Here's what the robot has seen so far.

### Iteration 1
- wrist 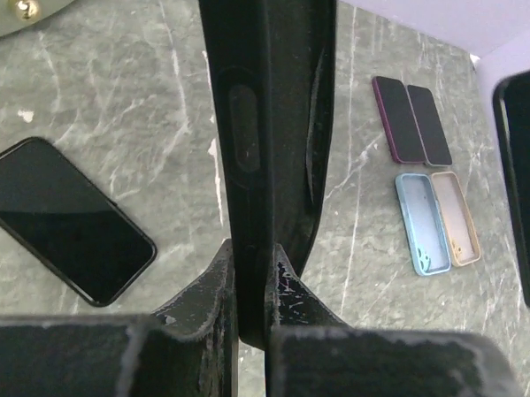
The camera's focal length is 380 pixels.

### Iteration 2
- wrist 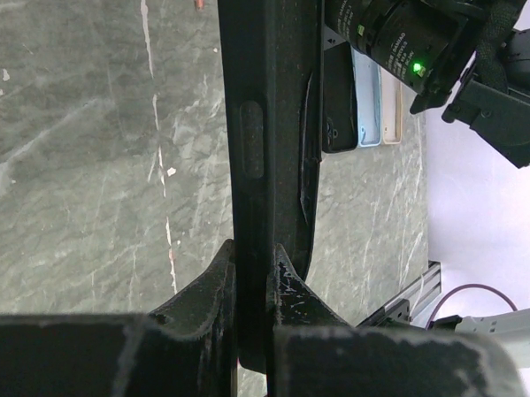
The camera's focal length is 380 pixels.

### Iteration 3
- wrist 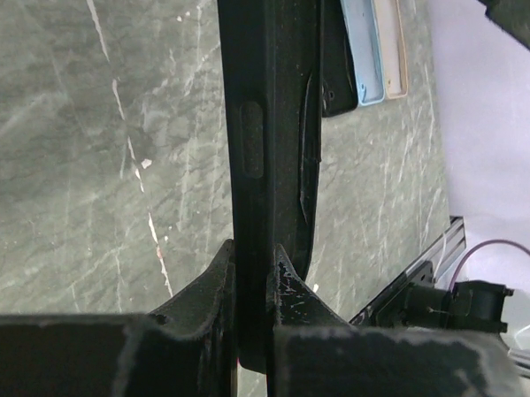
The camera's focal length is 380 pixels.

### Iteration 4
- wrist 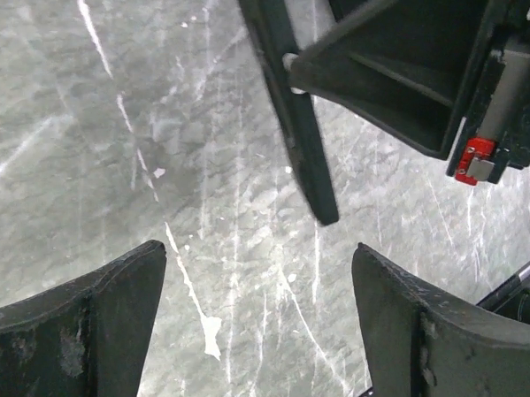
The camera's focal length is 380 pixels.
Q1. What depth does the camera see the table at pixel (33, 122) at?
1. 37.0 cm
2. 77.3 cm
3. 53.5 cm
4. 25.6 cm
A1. 4

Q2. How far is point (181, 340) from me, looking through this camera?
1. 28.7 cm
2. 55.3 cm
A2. 1

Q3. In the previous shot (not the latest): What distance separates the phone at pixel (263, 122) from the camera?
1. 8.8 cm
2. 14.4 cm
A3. 1

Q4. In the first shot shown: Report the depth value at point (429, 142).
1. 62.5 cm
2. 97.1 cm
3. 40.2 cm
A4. 1

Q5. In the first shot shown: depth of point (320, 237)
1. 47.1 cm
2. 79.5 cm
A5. 1

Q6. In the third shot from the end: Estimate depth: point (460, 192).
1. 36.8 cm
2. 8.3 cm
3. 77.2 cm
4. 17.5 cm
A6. 3

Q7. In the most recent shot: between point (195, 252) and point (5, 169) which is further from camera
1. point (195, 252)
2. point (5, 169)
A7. 1

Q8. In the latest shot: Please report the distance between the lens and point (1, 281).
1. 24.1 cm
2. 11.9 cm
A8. 1

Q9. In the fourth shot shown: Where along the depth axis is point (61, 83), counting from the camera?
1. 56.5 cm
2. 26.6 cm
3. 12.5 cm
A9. 2

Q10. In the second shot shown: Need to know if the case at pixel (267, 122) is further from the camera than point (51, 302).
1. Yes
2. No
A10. 2

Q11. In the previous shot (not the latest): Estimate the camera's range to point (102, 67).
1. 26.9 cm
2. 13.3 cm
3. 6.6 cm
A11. 1

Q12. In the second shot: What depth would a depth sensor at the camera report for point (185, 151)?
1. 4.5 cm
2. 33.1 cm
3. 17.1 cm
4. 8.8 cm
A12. 2

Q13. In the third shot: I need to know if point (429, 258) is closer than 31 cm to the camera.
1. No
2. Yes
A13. 1

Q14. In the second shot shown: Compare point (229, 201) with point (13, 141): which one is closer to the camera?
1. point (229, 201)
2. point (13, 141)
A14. 2

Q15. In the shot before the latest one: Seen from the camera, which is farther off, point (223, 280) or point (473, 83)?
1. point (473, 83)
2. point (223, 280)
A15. 1

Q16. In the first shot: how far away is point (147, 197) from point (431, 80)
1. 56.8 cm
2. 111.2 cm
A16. 1

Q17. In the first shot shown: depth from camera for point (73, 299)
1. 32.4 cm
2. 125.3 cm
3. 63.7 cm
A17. 1

